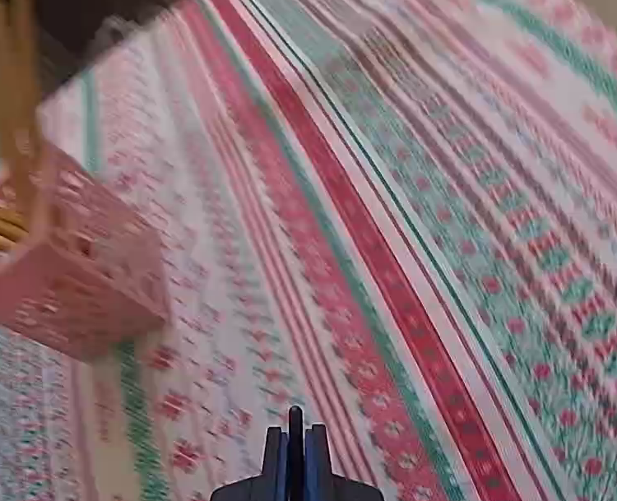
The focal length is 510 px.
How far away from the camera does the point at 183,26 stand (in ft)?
1.40

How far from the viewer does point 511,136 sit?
0.796 feet

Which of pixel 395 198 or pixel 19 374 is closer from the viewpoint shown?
pixel 395 198

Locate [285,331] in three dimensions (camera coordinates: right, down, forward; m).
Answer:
(-0.011, 0.038, 0.238)

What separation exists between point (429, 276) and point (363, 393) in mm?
60

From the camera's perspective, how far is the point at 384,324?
22.1 centimetres

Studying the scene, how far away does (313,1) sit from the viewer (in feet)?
1.19

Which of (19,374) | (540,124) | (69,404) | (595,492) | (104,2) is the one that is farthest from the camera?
(104,2)

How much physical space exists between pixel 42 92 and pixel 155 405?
37.99 inches

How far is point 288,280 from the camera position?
0.825 ft

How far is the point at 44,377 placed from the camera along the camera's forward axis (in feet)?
0.96

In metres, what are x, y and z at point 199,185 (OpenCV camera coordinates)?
(-0.068, -0.042, 0.312)

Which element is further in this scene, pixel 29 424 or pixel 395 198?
pixel 29 424

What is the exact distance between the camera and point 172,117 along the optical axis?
1.153 feet

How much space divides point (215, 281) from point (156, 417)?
0.260 feet

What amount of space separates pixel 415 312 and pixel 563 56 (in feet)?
0.59

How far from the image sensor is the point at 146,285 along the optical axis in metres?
0.27

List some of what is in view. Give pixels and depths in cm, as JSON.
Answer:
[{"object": "basket", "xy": [75, 277], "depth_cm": 22.0}]
